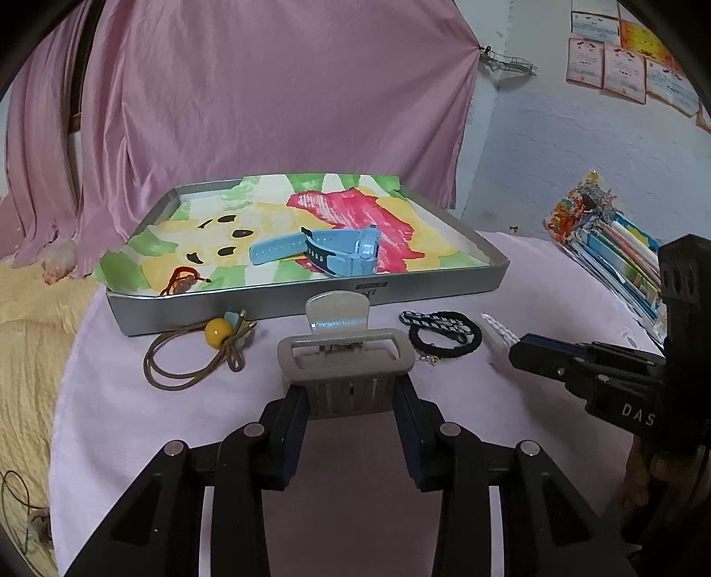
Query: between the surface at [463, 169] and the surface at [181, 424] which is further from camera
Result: the surface at [463, 169]
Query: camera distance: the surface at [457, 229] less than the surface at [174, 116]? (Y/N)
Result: Y
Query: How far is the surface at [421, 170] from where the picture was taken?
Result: about 41.0 in
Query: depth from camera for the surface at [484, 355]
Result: about 7.4 in
